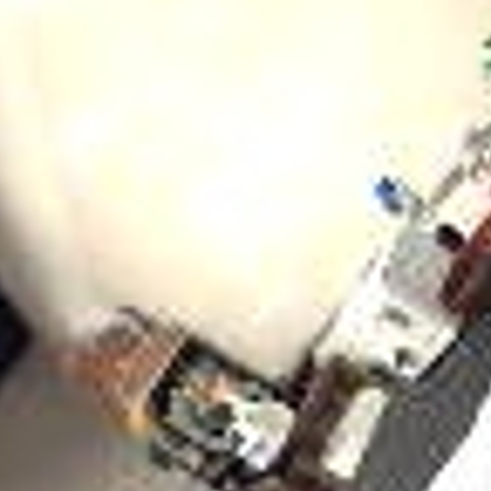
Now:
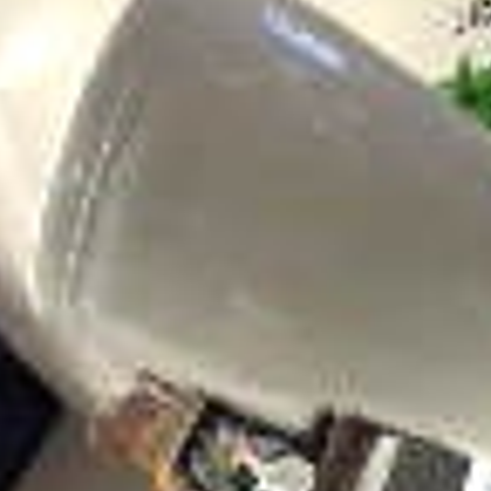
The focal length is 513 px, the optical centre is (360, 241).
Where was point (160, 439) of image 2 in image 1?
[134, 374]
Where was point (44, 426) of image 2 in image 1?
[13, 355]
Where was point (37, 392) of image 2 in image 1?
[9, 320]
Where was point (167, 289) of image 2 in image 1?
out of view
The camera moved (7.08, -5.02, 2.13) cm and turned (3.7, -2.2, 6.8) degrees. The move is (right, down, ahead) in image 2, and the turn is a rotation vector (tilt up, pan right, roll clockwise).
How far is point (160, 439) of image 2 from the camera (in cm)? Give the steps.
In image 1: (134, 374)
Lens distortion: too large to triangulate
Estimated depth ≈ 242.3 cm
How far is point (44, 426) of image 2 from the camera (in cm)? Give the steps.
In image 1: (13, 355)
Lens distortion: too large to triangulate
Estimated depth ≈ 581.2 cm
